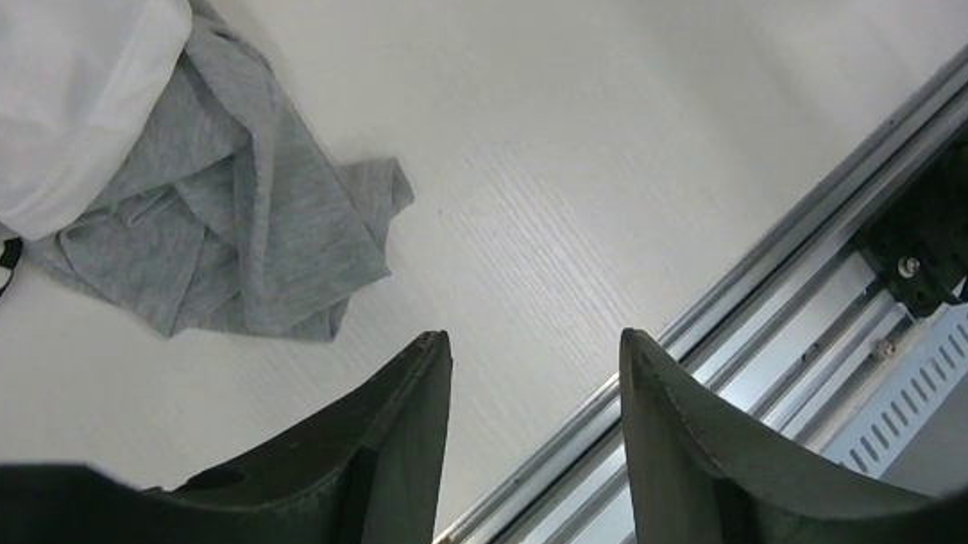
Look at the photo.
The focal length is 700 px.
### Which vertical rule-of-thirds line is the grey garment @ (226, 228) farther from: right or left?
right

### If the camera were level and pointing due south, would the fabric @ (67, 9) be toward the west or east?
east

